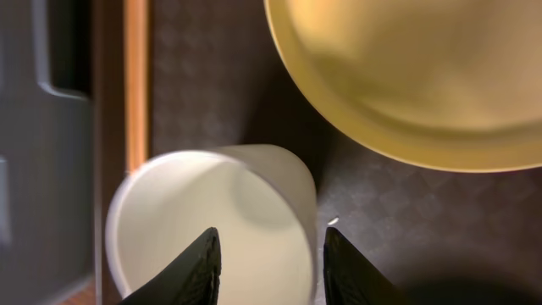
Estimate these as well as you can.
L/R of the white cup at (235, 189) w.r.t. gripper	left
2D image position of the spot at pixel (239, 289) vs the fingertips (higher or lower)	lower
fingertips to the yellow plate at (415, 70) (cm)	12
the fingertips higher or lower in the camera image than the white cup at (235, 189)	lower
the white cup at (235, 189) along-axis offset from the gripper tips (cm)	7
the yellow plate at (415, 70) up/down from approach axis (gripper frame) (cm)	5 up
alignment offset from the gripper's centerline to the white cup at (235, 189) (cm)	2 left / 2 down
